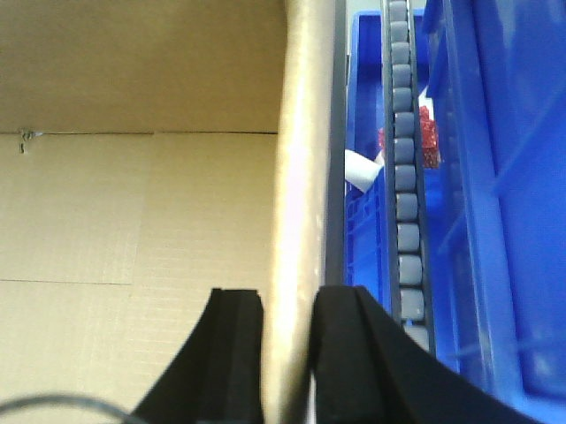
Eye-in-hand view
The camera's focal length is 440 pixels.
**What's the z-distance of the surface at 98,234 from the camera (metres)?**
0.339 metres.

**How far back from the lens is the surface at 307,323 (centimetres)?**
10.1 centimetres.

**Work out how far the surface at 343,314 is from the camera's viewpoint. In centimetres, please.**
10.1 centimetres.

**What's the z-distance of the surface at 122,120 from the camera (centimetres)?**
33.8 centimetres.

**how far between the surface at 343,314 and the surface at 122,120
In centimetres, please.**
28.6 centimetres.

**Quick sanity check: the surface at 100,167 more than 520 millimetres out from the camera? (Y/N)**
N.

